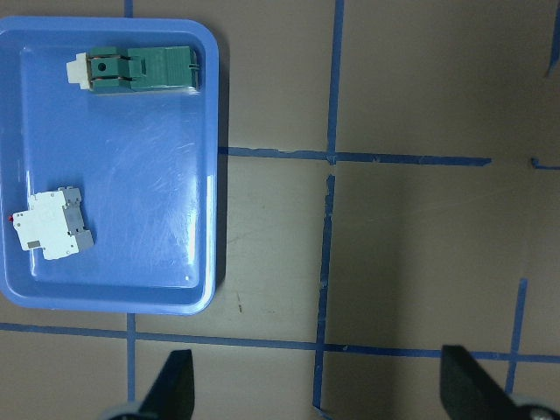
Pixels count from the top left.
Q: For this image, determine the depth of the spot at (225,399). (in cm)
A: 52.5 cm
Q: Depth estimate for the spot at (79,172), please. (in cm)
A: 48.9 cm
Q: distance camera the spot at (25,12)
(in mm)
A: 467 mm
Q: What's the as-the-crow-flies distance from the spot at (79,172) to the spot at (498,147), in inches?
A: 19.5 in
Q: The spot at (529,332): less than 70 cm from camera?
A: yep
